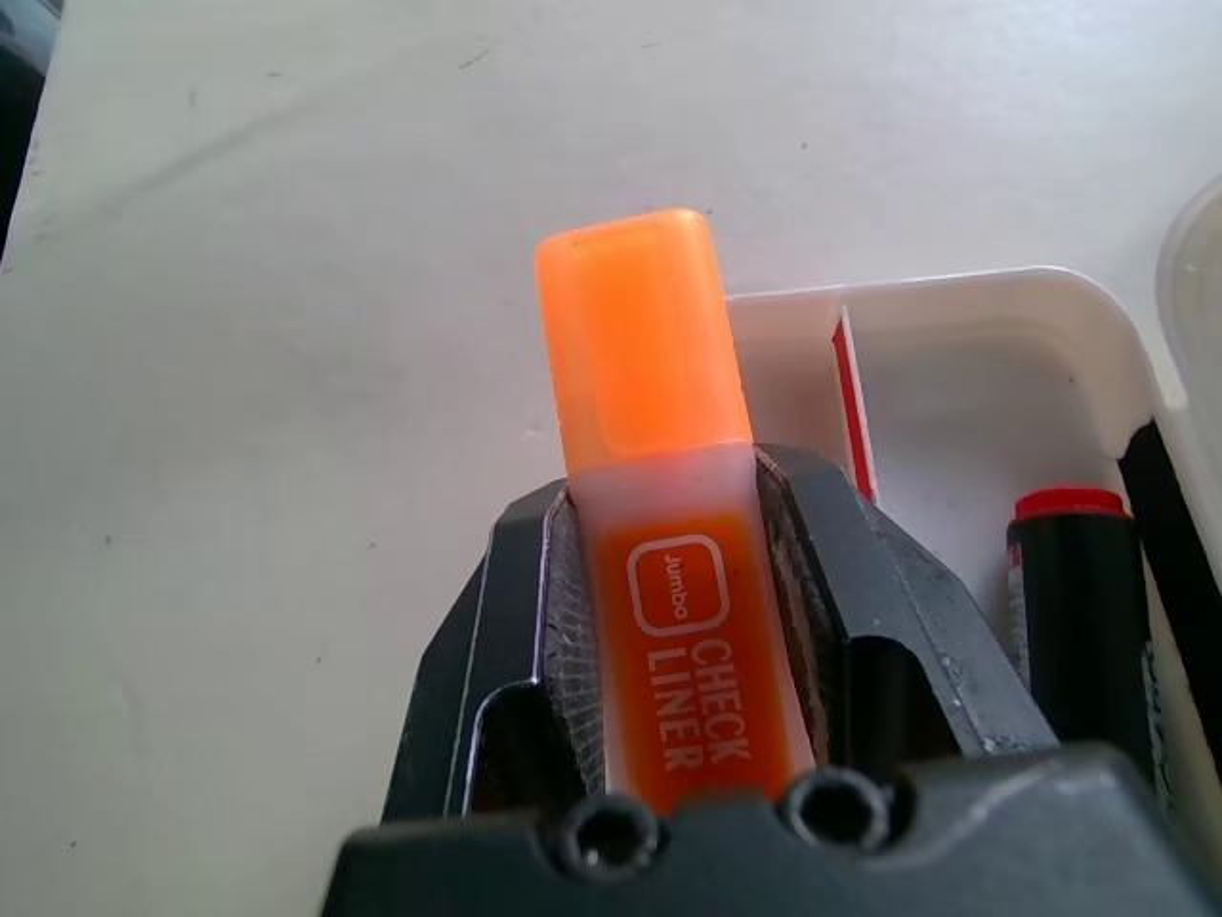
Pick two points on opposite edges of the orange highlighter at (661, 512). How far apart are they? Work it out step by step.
Real size ≈ 2.2 cm
Edges: (581, 523), (756, 499)
Apparent size = √((756 − 581)² + (523 − 499)²) = 177 px
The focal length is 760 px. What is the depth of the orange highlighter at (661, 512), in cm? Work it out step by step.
Depth = focal length × real size / apparent size = 760 × 2.2 / 177 = 9.4 cm
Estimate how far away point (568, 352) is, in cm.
9.7
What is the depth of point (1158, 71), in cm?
17.5
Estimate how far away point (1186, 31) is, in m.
0.18
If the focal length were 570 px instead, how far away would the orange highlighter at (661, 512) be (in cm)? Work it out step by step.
Depth = focal length × real size / apparent size = 570 × 2.2 / 177 = 7.1 cm
